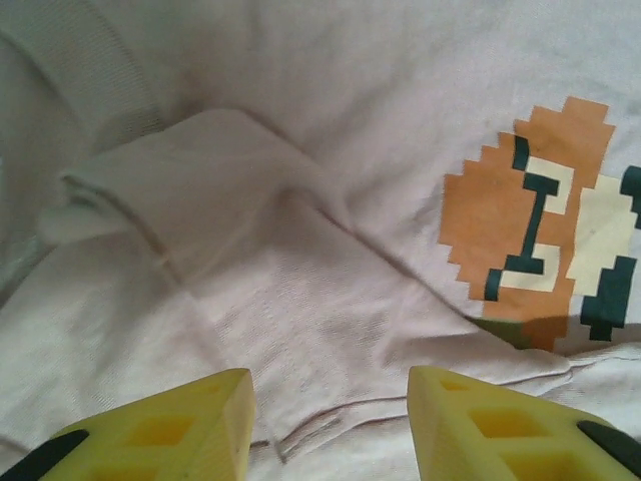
**Need the farther of pixel <415, 270> and pixel <51, 310> from the camera.**
Pixel <415, 270>

**how far away is pixel <143, 273> from the camera in this shot
Give it in millimeters.**
Roughly 127 millimetres

**How much distance separates the camera from pixel <427, 114> in millimeters?**
Roughly 148 millimetres

